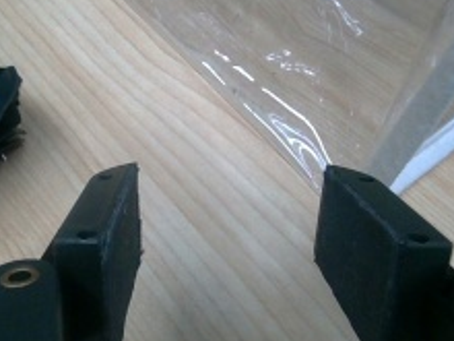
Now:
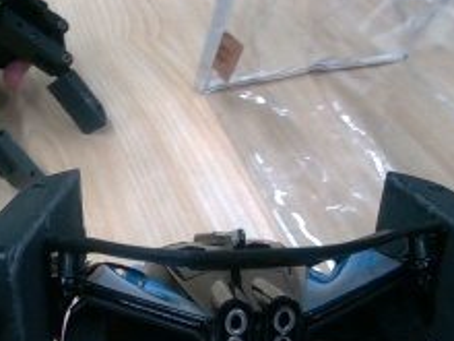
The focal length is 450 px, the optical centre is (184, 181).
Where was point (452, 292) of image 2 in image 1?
on the gripper
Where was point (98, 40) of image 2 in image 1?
out of view
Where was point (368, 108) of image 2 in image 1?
out of view
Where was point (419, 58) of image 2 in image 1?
out of view
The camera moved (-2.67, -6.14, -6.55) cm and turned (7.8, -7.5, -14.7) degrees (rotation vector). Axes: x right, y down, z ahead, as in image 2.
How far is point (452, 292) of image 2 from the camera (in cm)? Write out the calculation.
Same point in image 1: it moves with the camera, so can't triangulate
Estimated depth ≈ 7.8 cm
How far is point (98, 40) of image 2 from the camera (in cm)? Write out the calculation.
Same point in image 1: out of view, so can't triangulate
Estimated depth ≈ 37.3 cm
